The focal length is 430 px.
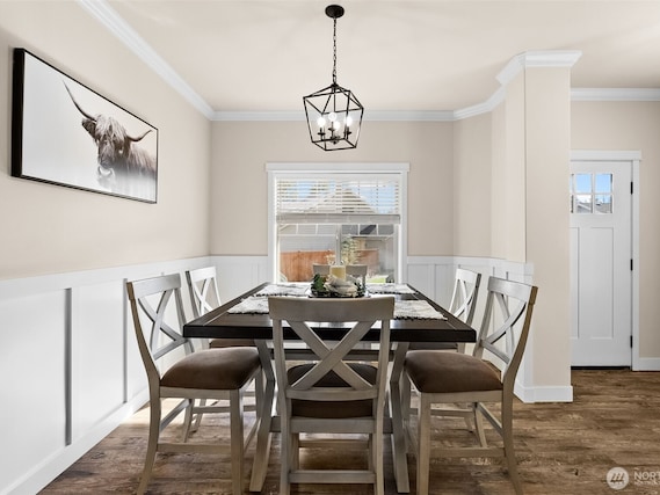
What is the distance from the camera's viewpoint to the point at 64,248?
7.35 ft

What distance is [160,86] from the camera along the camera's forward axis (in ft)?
11.2

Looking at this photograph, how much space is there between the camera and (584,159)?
12.8 ft

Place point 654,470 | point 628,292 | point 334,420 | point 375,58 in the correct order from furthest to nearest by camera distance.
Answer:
point 628,292
point 375,58
point 654,470
point 334,420

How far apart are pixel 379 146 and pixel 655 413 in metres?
3.24

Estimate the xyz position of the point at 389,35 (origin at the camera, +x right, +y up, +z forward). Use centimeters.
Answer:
(39, 141, 287)

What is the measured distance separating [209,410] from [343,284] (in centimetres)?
104

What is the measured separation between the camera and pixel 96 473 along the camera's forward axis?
7.30ft

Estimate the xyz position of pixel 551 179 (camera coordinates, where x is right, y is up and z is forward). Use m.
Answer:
(1.66, 0.51, 3.20)

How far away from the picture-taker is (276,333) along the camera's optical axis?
165cm

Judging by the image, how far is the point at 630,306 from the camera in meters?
3.92

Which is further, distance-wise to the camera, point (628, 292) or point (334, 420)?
point (628, 292)

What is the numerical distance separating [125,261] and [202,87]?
1.83m

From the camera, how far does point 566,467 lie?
7.31ft

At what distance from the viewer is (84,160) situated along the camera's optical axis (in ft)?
7.71

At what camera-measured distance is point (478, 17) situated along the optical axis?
264cm

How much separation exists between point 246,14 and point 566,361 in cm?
329

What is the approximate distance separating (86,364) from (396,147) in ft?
11.1

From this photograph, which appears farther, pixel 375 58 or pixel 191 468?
pixel 375 58

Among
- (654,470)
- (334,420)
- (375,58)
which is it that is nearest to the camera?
(334,420)

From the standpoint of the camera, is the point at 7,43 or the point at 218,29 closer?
the point at 7,43

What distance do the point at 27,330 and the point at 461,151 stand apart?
3924mm

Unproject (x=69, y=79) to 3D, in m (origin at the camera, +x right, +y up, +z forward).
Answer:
(-1.31, 0.84, 2.21)
